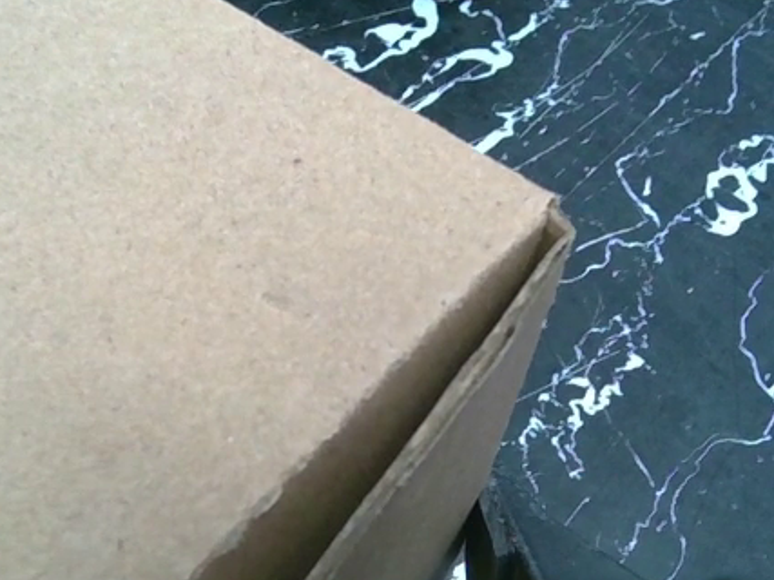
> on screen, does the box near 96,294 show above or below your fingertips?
above
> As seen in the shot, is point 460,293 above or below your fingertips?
above
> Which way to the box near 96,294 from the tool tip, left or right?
left
